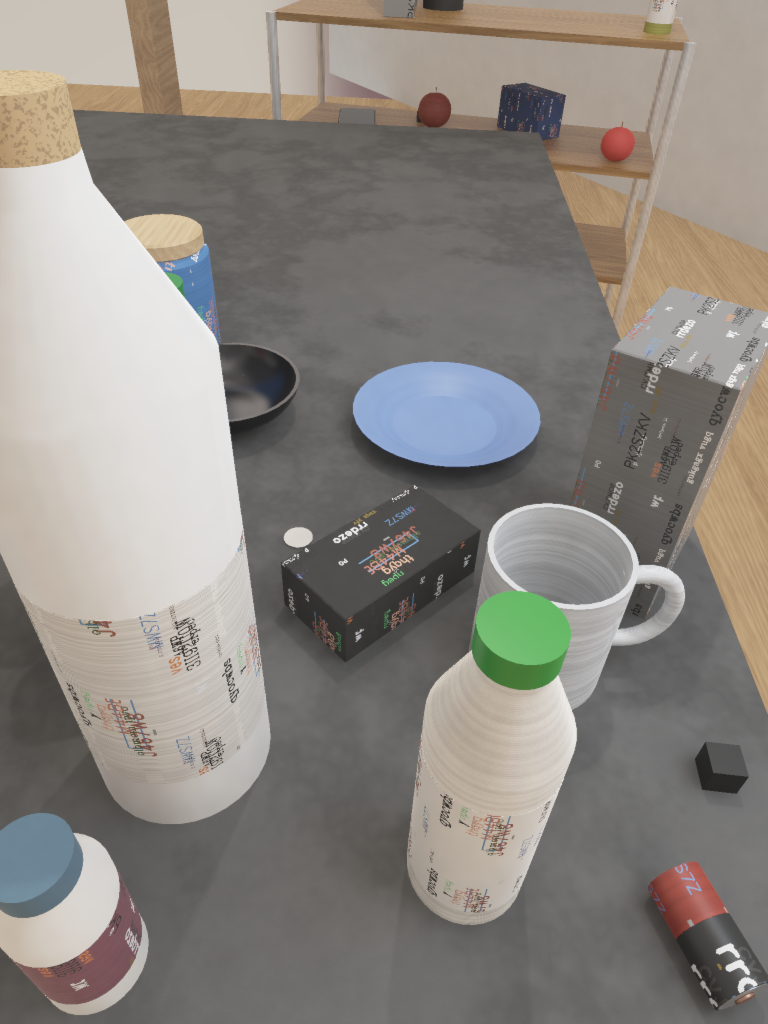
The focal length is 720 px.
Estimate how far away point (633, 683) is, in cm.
42.5
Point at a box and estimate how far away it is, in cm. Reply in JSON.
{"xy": [379, 570], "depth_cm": 43.2}
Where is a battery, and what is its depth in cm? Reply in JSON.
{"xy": [708, 936], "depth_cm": 30.1}
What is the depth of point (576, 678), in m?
0.387
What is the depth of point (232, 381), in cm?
64.7
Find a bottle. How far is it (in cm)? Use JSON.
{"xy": [491, 760], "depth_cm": 24.0}
